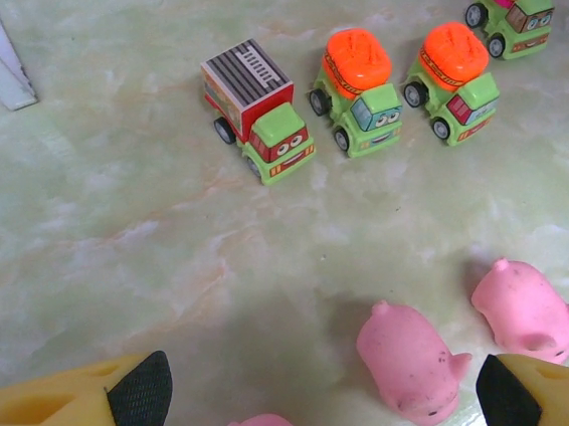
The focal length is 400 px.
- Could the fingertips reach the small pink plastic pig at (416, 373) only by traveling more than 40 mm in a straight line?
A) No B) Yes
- B)
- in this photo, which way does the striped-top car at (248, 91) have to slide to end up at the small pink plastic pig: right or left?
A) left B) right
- B)
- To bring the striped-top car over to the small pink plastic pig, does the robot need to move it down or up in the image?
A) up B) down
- B)
